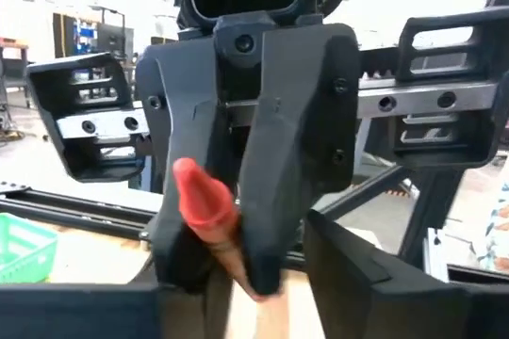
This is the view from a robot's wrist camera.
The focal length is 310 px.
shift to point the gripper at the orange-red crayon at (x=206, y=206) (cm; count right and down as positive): -1.7, -2.9
